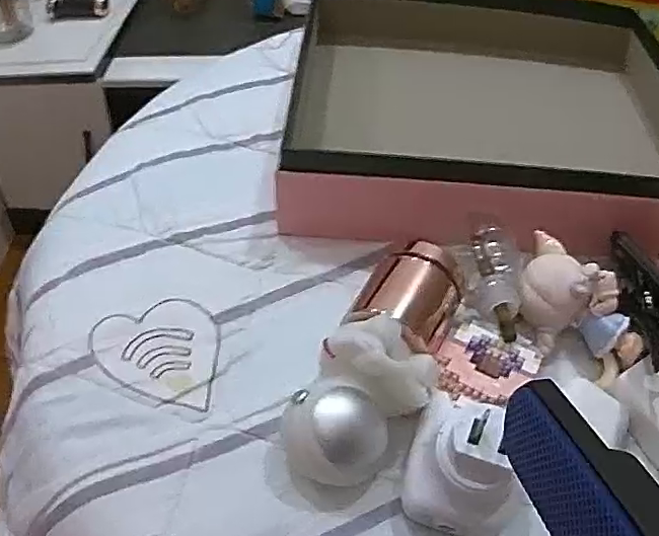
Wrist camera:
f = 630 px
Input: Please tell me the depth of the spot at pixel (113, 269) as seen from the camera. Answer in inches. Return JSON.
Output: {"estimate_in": 13.0}
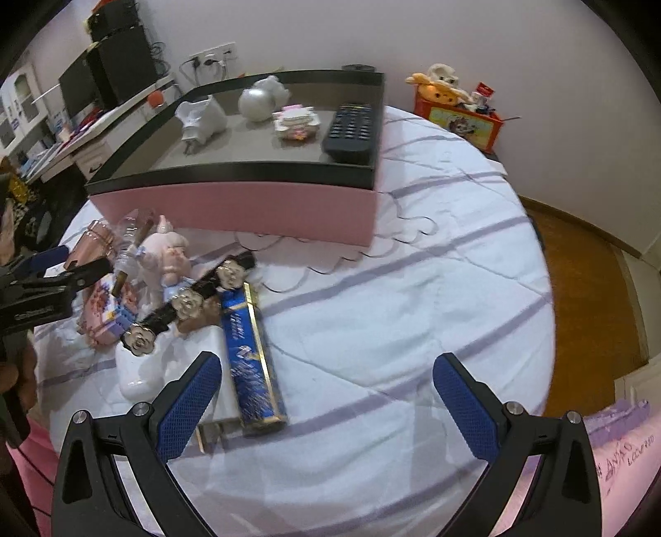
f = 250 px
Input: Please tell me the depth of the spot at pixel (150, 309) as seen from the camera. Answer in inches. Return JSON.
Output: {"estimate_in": 5.8}
